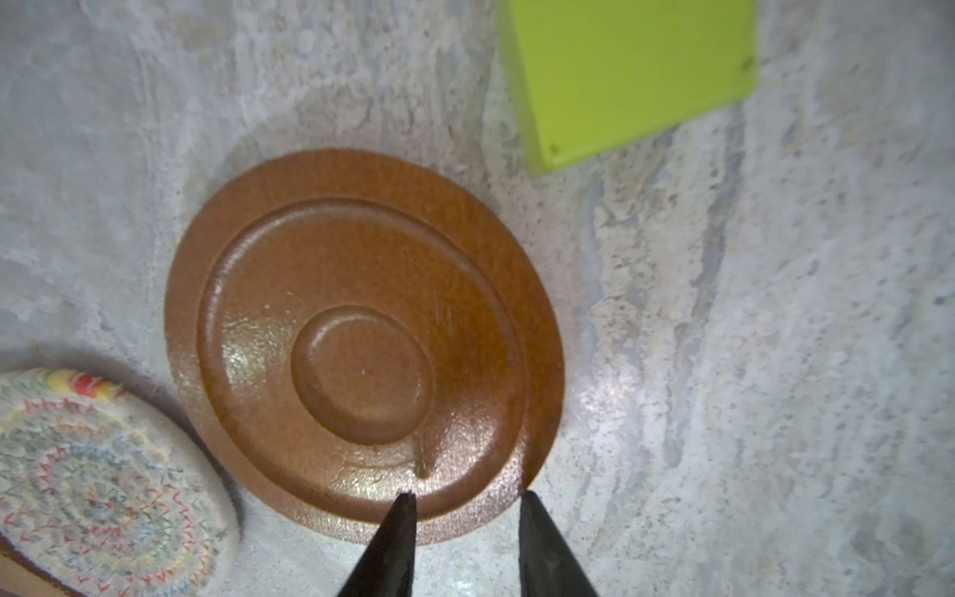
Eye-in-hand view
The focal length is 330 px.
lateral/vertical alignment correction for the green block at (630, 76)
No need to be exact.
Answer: 2 centimeters right, 9 centimeters up.
